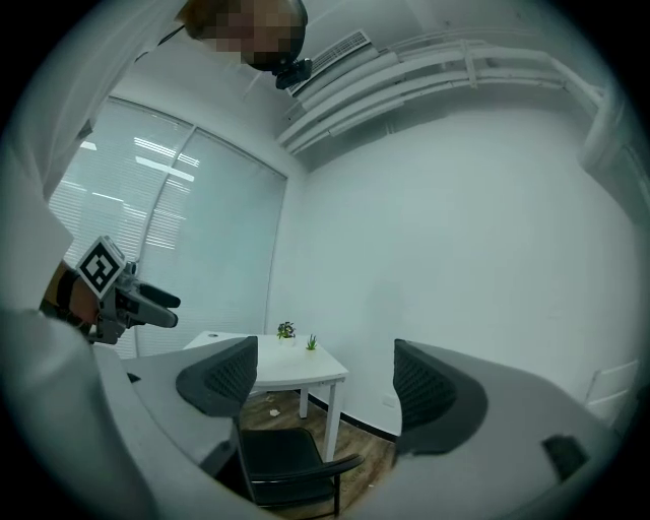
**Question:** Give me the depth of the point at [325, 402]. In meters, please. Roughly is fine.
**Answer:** Approximately 1.13 meters.

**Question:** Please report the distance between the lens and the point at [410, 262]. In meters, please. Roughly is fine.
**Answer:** Approximately 0.95 meters.

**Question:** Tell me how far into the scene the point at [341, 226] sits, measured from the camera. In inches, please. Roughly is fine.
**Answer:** Approximately 55 inches.

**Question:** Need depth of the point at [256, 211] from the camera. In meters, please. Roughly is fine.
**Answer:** Approximately 1.39 meters.

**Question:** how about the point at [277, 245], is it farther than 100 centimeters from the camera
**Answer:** Yes.

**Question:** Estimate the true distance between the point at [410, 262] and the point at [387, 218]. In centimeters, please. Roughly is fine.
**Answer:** Approximately 39 centimeters.

